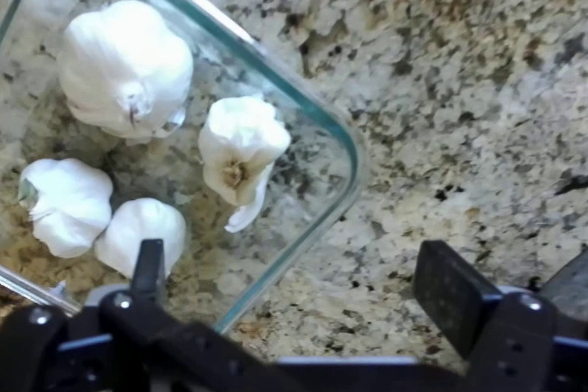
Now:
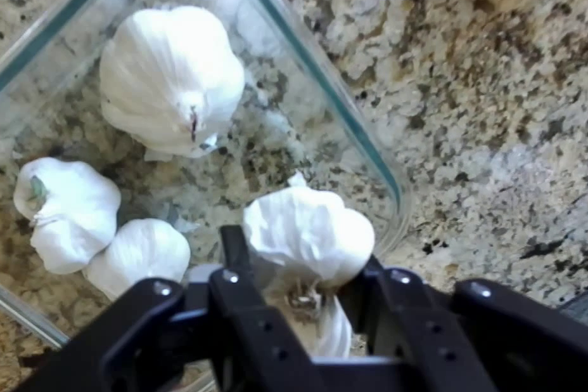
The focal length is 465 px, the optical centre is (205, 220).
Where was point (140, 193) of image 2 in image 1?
[138, 174]
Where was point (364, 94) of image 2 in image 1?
[338, 49]
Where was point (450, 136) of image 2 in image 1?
[444, 75]
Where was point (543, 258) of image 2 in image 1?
[584, 191]
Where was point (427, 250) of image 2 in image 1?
[440, 197]
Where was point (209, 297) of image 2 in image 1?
on the gripper
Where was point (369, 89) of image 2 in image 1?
[342, 43]
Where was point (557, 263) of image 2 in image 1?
out of view
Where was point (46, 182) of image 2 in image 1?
[35, 183]
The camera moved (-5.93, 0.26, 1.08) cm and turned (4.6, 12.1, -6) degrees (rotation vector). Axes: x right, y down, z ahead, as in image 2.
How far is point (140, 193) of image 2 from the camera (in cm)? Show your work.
Match in image 1: (138, 174)
Lens distortion: small
Without the rotation = (138, 174) rotated by (-4.6, -12.1, 6) degrees = (37, 198)
Shift in x = 37 - 140 = -103 px
Pixels from centre = 37 - 205 = -168 px
Depth = (focal length * move right - pixels from centre * move ahead) / shift = (465 * (-5.93) - (-168) * 1.08) / (-103) = (-2757.45 - (-181.44)) / (-103) = -2576.01 / (-103) = 25.0 cm
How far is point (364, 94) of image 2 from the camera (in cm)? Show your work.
Match in image 1: (338, 49)
Lens distortion: small
Without the rotation = (338, 49) rotated by (-4.6, -12.1, 6) degrees = (249, 105)
Shift in x = 249 - 364 = -115 px
Pixels from centre = 249 - 205 = 44 px
Depth = (focal length * move right - pixels from centre * move ahead) / shift = (465 * (-5.93) - 44 * 1.08) / (-115) = (-2757.45 - 47.52) / (-115) = -2804.97 / (-115) = 24.4 cm
